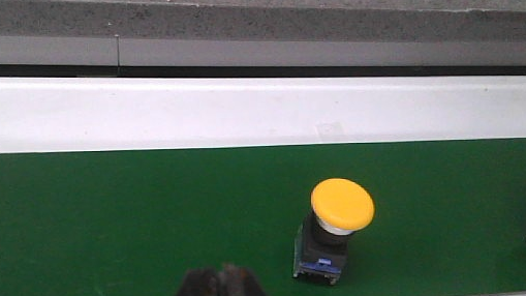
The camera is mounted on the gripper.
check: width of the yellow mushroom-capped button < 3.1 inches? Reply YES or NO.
YES

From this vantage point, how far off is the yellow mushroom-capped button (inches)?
12.0 inches

